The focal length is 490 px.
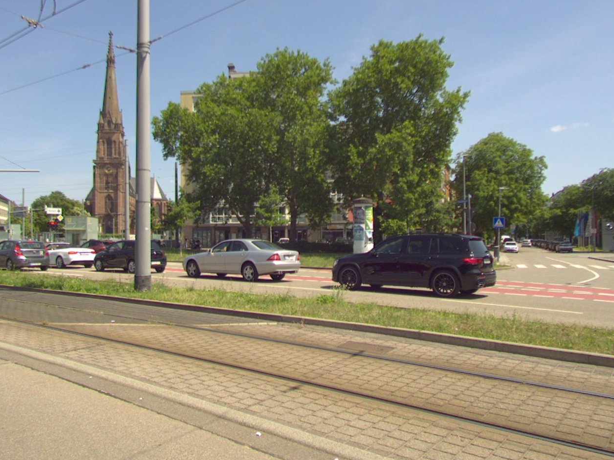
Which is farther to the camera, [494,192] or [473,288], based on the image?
[494,192]

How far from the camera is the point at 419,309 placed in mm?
10642

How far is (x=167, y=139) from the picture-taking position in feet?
165

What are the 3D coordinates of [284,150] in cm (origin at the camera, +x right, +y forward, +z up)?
(-218, 4571, 718)

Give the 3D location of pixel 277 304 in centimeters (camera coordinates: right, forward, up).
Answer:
(-60, 975, -144)

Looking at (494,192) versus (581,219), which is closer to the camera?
(494,192)

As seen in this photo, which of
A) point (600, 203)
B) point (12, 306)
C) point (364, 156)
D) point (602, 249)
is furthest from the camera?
point (602, 249)

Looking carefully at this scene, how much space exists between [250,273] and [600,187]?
65299 millimetres

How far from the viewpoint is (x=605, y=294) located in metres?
15.4

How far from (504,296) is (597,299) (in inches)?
85.5

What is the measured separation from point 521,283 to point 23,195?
7292cm

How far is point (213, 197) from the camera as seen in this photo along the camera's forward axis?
54.8 metres

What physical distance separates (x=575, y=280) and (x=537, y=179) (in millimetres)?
59299

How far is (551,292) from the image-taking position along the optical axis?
15766mm

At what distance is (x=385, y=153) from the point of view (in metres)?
37.8

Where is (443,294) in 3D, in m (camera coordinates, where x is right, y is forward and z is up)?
(3.45, 12.96, -1.62)

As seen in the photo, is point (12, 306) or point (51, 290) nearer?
point (12, 306)

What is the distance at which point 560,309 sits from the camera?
37.2ft

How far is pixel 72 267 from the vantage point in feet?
79.7

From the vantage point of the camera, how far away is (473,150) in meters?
78.3

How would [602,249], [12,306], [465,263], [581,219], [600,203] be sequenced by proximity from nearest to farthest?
[12,306] < [465,263] < [600,203] < [602,249] < [581,219]

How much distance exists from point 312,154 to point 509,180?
130 ft

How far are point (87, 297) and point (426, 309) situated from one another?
7.86 meters
